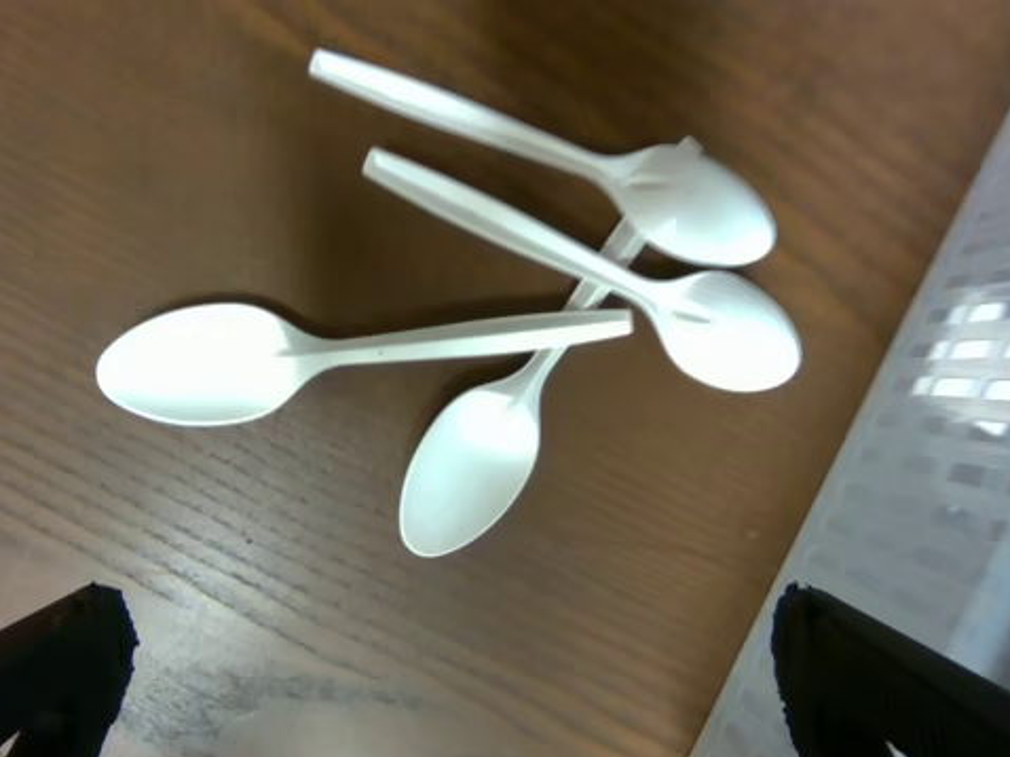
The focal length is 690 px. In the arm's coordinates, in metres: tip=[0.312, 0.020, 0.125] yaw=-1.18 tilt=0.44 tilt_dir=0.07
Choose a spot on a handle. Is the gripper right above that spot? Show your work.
Handle: at (366, 81)
Going straight down, the gripper lands at: (380, 467)
Gap right in the picture ≈ -0.007 m
Gap up in the picture ≈ 0.126 m
Picture right, in the arm's axes = (cos(yaw), sin(yaw)) = (cos(-1.18), sin(-1.18)) = (0.381, -0.925)
Picture up, in the arm's axes = (-sin(yaw), cos(yaw)) = (0.925, 0.381)
Move = gap right × picture right + gap up × picture up = -0.007 × (0.381, -0.925) + 0.126 × (0.925, 0.381) = (0.114, 0.054) m
Target = tip + move = (0.312, 0.020) + (0.114, 0.054) = (0.426, 0.074) m
Distance to move = √(0.114² + 0.054²) = 0.126 m
Lined up (within 0.02 m)? 0.126 ≥ 0.02, so no
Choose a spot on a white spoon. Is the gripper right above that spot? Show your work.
White spoon: at (208, 366)
Going straight down, the gripper lands at: (380, 467)
Gap right in the picture ≈ -0.054 m
Gap up in the picture ≈ 0.033 m
Picture right, in the arm's axes = (cos(yaw), sin(yaw)) = (cos(-1.18), sin(-1.18)) = (0.381, -0.925)
Picture up, in the arm's axes = (-sin(yaw), cos(yaw)) = (0.925, 0.381)
Move = gap right × picture right + gap up × picture up = -0.054 × (0.381, -0.925) + 0.033 × (0.925, 0.381) = (0.010, 0.063) m
Target = tip + move = (0.312, 0.020) + (0.010, 0.063) = (0.322, 0.083) m
Distance to move = √(0.010² + 0.063²) = 0.064 m
Lined up (within 0.02 m)? 0.064 ≥ 0.02, so no
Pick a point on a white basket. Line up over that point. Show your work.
White basket: at (958, 531)
Going straight down, the gripper lands at: (380, 467)
Gap right in the picture ≈ 0.153 m
Gap up in the picture ≈ -0.008 m
Picture right, in the arm's axes = (cos(yaw), sin(yaw)) = (cos(-1.18), sin(-1.18)) = (0.381, -0.925)
Picture up, in the arm's axes = (-sin(yaw), cos(yaw)) = (0.925, 0.381)
Move = gap right × picture right + gap up × picture up = 0.153 × (0.381, -0.925) + (-0.008) × (0.925, 0.381) = (0.051, -0.145) m
Target = tip + move = (0.312, 0.020) + (0.051, -0.145) = (0.363, -0.125) m
Distance to move = √(0.051² + (-0.145)²) = 0.154 m
Already lined up (within 0.02 m)? 0.154 ≥ 0.02, so no
